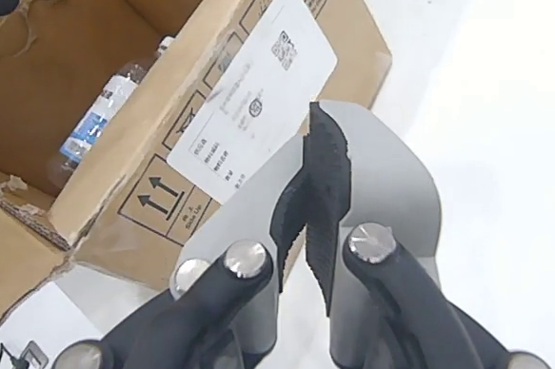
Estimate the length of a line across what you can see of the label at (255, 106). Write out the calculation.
True size ≈ 12.5 cm
Endpoints: (200, 187), (315, 21)
Apparent size = √((315 - 200)² + (187 - 21)²) = 202 px
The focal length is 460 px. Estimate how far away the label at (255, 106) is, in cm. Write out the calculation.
Distance from the camera = focal length · true size / apparent size = 460 · 12.5 / 202 = 28.5 cm
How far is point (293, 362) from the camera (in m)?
0.290
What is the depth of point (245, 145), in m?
0.269
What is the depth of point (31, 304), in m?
1.339
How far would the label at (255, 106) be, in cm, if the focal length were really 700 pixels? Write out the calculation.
Distance from the camera = focal length · true size / apparent size = 700 · 12.5 / 202 = 43.3 cm
